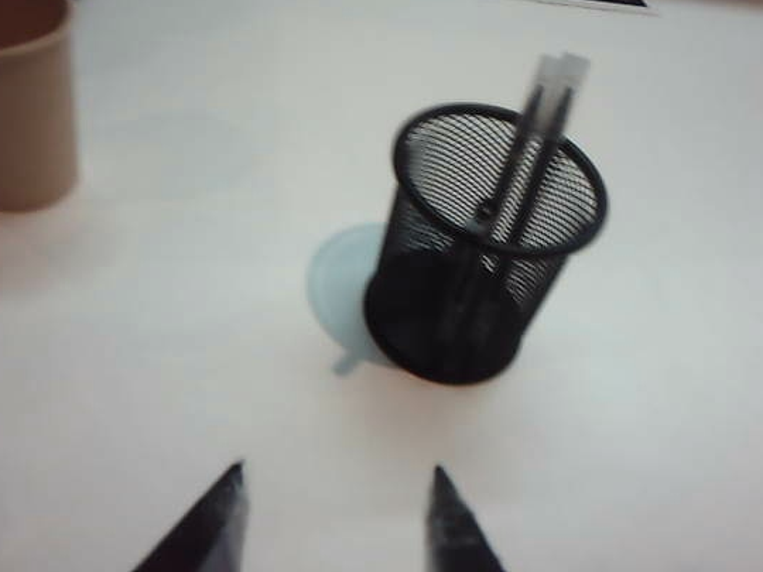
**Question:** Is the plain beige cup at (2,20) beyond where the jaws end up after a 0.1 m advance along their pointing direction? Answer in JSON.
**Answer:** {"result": true}

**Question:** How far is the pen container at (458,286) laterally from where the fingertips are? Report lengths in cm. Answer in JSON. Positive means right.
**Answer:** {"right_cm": 3.2}

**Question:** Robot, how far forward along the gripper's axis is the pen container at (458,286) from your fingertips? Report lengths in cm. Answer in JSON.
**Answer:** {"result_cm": 15.1}

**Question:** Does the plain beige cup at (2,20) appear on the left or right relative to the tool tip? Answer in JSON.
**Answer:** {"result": "left"}

